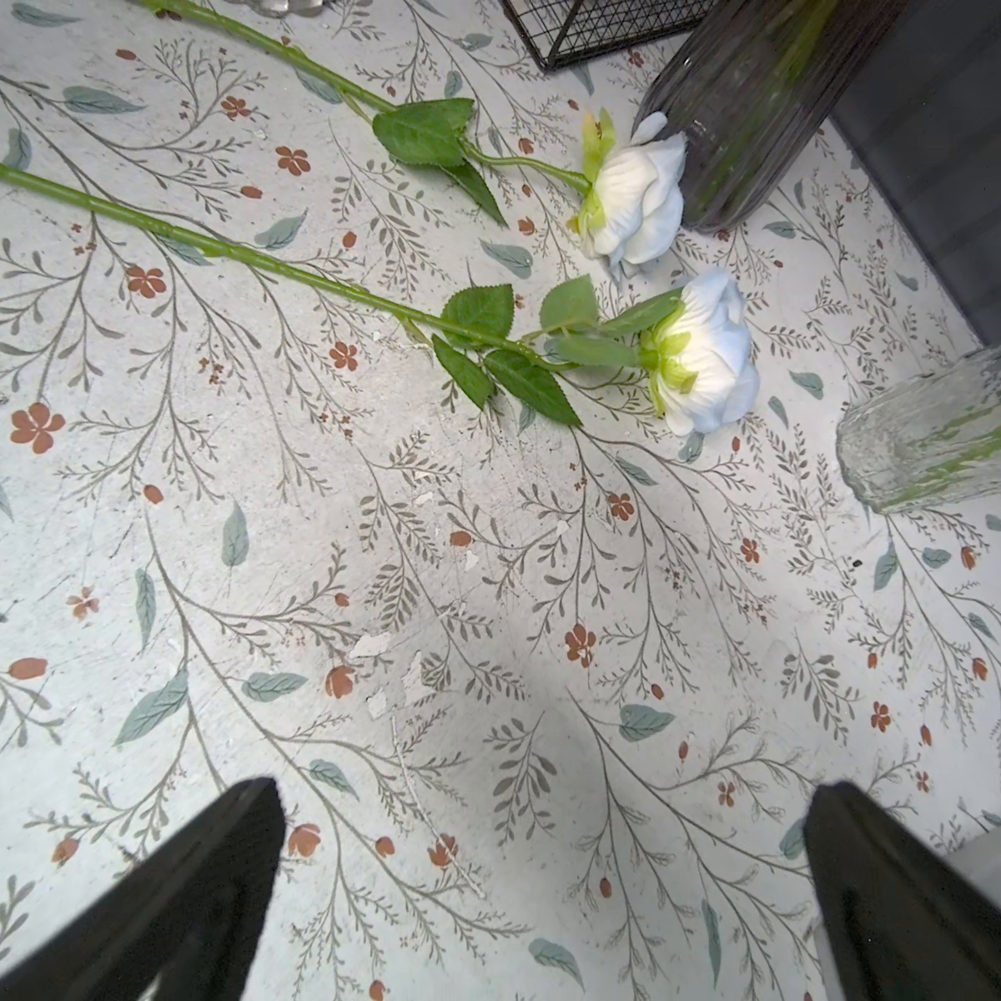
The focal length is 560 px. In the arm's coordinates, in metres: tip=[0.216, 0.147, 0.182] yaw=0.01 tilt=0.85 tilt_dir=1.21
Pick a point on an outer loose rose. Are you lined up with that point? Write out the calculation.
Outer loose rose: pixel (706, 351)
Going straight down, the gripper lands at: (405, 731)
Error right in the image: about 0.134 m
Error up in the image: about 0.179 m
Image right, in the arm's axes = (cos(yaw), sin(yaw)) = (cos(0.01), sin(0.01)) = (1.000, 0.010)
Image up, in the arm's axes = (-sin(yaw), cos(yaw)) = (-0.010, 1.000)
Move = error right * image right + error up * image up = 0.134 * (1.000, 0.010) + 0.179 * (-0.010, 1.000) = (0.132, 0.180) m
Target = tip + move = (0.216, 0.147) + (0.132, 0.180) = (0.348, 0.327) m
Distance to move = sqrt(0.132^2 + 0.180^2) = 0.223 m
Lined up (within 0.02 m)? 0.223 >= 0.02, so no
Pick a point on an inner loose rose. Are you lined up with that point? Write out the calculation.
Inner loose rose: pixel (636, 198)
Going straight down, the gripper lands at: (405, 731)
Error right in the image: about 0.090 m
Error up in the image: about 0.250 m
Image right, in the arm's axes = (cos(yaw), sin(yaw)) = (cos(0.01), sin(0.01)) = (1.000, 0.010)
Image up, in the arm's axes = (-sin(yaw), cos(yaw)) = (-0.010, 1.000)
Move = error right * image right + error up * image up = 0.090 * (1.000, 0.010) + 0.250 * (-0.010, 1.000) = (0.087, 0.251) m
Target = tip + move = (0.216, 0.147) + (0.087, 0.251) = (0.303, 0.398) m
Distance to move = sqrt(0.087^2 + 0.251^2) = 0.266 m
Lined up (within 0.02 m)? 0.266 >= 0.02, so no
